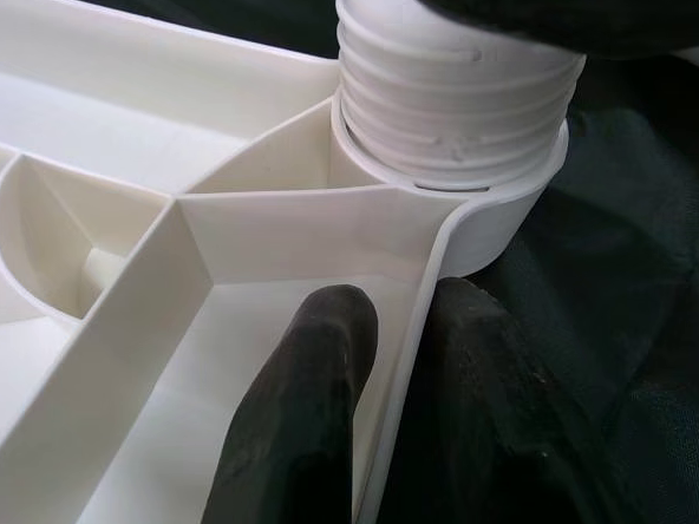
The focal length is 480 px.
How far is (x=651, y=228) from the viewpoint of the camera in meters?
0.140

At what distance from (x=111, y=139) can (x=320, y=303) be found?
0.432 ft

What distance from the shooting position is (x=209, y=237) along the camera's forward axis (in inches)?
4.77

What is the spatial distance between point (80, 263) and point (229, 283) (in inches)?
1.74

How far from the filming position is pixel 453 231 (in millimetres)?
98

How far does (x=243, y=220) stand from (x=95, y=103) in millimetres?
113

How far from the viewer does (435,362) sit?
0.271ft

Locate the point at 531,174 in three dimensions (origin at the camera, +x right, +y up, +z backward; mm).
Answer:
(38, 18, -101)

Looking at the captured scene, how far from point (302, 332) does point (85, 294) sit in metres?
0.089

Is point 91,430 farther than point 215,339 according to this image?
No

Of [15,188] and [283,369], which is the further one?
[15,188]

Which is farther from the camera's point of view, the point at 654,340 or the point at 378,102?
the point at 654,340

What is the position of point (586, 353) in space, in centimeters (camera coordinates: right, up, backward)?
(5.8, -2.3, -11.7)

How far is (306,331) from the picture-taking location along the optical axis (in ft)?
0.238

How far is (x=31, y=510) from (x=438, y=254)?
0.298 ft

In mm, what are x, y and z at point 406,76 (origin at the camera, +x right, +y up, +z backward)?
(10, 32, -83)

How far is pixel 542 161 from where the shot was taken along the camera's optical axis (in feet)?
0.330

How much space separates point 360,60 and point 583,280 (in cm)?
8.5

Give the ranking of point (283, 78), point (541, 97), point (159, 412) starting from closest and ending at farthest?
1. point (541, 97)
2. point (159, 412)
3. point (283, 78)

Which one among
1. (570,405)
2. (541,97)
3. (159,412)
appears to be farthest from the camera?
(159,412)

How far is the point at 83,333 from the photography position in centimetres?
9.5

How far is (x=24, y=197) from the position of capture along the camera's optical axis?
0.412ft

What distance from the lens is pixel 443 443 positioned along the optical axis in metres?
0.077
